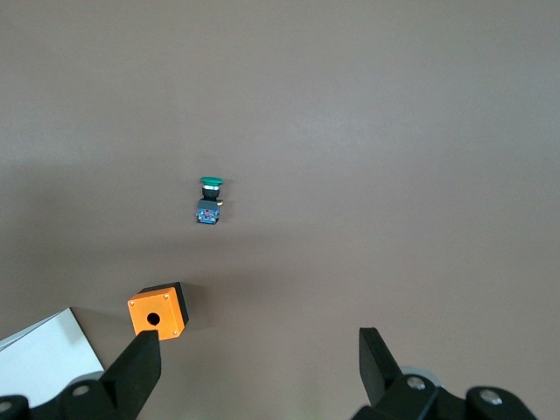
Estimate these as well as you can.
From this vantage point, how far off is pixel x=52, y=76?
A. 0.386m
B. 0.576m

B

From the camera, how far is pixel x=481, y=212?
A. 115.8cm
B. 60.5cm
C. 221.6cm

B

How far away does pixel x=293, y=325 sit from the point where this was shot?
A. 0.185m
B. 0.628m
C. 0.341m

B

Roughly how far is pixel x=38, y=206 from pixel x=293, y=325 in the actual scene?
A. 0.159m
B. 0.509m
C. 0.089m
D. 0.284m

B

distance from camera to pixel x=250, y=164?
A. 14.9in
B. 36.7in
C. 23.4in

C

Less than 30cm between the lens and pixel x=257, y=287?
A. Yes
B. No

B

